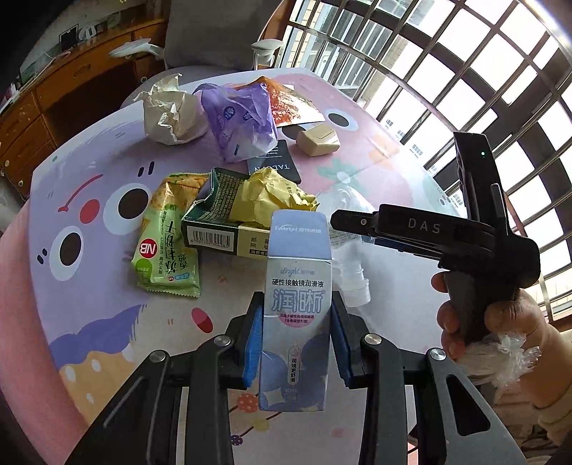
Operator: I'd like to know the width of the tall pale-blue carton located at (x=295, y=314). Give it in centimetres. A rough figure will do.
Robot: 3 cm.
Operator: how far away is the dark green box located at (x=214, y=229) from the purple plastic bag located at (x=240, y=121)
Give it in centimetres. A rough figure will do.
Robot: 15 cm.
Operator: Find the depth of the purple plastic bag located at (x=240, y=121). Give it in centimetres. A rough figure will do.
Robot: 23 cm.
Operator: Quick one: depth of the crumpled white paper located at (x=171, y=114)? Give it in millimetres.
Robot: 216 mm.
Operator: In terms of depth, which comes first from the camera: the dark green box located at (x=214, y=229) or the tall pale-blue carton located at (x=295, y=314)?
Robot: The tall pale-blue carton.
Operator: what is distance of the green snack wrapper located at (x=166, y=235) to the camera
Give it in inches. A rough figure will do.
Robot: 7 in.
